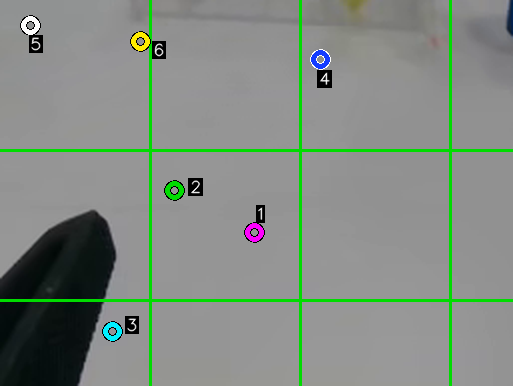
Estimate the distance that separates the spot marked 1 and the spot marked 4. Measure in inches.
about 7.9 inches
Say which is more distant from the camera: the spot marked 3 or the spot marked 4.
the spot marked 4
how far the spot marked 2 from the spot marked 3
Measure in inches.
about 4.0 inches
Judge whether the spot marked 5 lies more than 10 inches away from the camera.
yes
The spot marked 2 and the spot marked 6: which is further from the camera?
the spot marked 6
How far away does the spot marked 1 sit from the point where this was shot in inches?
about 13.1 inches
